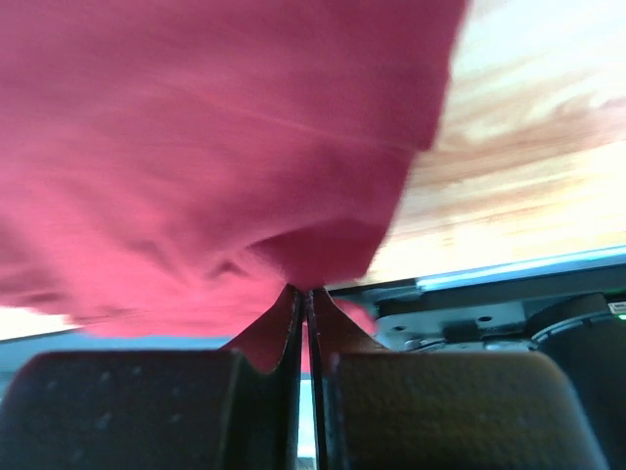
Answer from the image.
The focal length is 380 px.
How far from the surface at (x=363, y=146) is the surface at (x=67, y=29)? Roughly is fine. Roughly 3 inches
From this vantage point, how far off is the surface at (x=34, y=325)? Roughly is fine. Roughly 9 inches
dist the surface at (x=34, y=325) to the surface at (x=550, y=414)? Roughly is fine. Roughly 11 inches
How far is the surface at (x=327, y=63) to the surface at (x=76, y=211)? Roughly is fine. Roughly 4 inches
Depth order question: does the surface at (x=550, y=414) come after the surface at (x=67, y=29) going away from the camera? No
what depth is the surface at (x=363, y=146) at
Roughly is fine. Roughly 4 inches
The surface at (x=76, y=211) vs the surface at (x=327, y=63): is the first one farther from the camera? Yes
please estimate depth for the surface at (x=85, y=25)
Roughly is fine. Roughly 3 inches
